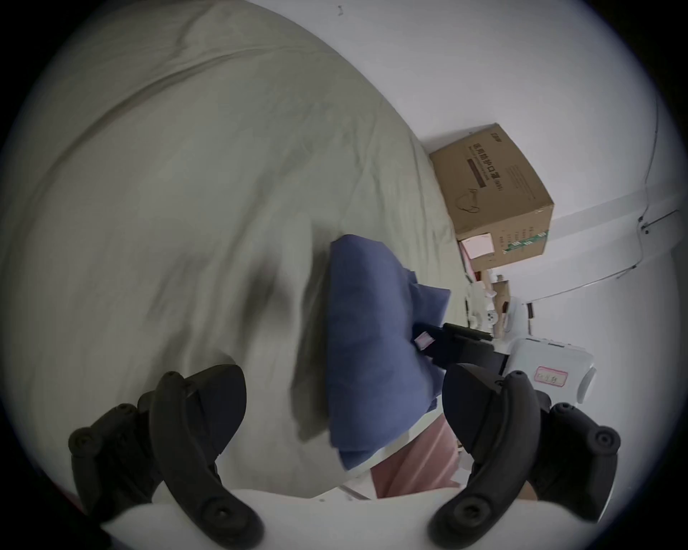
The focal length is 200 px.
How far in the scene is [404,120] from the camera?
2.756 feet

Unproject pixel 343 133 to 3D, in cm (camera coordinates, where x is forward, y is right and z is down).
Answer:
(26.4, -0.2, -21.9)

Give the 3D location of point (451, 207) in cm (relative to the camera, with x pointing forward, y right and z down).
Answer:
(85.1, 51.0, -32.7)

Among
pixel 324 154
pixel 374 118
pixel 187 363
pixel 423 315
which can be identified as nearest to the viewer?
pixel 187 363

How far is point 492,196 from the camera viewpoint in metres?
0.711

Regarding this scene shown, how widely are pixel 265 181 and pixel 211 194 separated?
0.049m

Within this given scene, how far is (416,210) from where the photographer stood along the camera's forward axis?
1.358 feet

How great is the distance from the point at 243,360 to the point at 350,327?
7.4 centimetres

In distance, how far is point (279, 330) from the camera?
0.426 ft

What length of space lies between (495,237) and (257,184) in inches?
39.44

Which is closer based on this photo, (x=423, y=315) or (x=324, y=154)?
(x=324, y=154)

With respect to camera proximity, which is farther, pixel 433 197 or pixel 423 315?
pixel 433 197

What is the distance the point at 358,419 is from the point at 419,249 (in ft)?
1.039

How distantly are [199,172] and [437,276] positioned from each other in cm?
44.1

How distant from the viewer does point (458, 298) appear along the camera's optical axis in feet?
1.800

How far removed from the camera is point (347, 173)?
23.9cm

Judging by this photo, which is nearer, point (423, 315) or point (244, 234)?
point (244, 234)

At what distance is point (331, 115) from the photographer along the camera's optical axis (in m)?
0.257

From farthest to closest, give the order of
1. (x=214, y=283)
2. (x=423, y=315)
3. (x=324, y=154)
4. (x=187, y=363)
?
(x=423, y=315) → (x=324, y=154) → (x=214, y=283) → (x=187, y=363)

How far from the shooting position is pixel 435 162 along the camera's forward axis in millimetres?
977

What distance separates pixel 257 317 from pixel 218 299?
0.027 metres

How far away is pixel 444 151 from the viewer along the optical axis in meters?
0.949

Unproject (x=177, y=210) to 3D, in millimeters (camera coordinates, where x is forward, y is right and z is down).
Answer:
(92, -101, -40)
